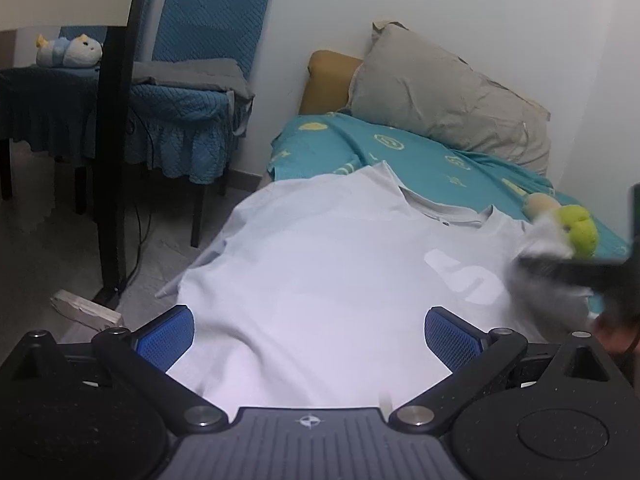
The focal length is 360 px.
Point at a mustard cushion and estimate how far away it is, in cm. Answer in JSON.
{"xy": [329, 78], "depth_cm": 102.5}
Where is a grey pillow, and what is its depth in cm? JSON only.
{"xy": [448, 97], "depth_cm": 95.3}
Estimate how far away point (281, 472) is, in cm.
4.6
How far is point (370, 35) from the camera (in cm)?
107.4
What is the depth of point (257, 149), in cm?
126.8
